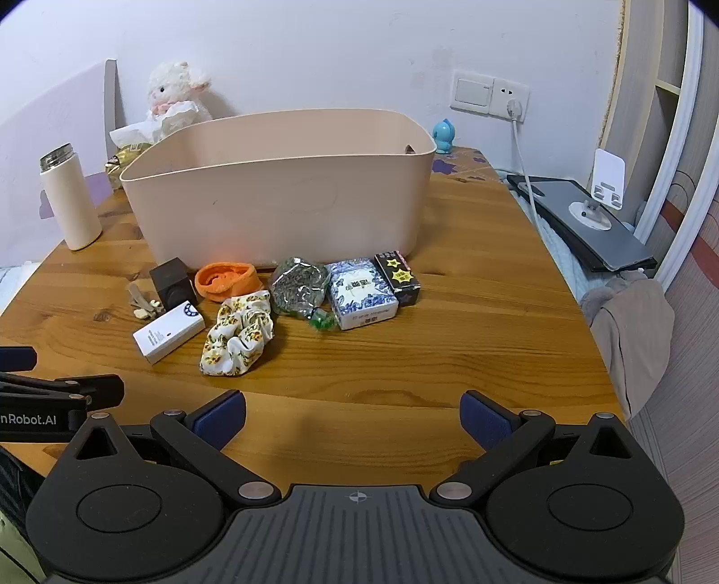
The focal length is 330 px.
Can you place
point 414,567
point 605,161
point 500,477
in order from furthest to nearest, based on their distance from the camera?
point 605,161 → point 500,477 → point 414,567

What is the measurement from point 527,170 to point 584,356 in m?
0.602

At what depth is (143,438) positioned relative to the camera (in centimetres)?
7.4

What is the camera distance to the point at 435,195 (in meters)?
0.448

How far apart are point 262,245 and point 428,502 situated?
268 millimetres

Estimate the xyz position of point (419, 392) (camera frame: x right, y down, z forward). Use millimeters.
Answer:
(41, 54, 228)

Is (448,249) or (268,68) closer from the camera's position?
(448,249)

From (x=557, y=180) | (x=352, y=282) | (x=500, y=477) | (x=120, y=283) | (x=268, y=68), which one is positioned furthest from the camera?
(x=557, y=180)

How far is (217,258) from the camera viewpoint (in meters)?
0.290

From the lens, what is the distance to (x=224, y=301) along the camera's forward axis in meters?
0.266

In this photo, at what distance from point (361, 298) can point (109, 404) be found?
0.195m

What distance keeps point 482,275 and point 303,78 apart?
56.3 centimetres

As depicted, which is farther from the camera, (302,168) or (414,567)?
(302,168)

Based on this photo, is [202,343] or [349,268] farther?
[349,268]

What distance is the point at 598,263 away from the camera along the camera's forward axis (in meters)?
0.449

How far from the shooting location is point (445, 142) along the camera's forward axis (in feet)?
1.891

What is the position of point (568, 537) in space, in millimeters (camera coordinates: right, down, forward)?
(35, 37, 39)

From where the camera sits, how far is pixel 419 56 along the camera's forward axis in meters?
0.516

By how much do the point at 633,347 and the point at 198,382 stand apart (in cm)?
57.4

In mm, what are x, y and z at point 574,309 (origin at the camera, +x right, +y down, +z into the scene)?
(220, -6, 293)

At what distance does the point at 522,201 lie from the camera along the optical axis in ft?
1.925

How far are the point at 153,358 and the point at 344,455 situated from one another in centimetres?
16.7

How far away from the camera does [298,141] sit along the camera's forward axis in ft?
1.293
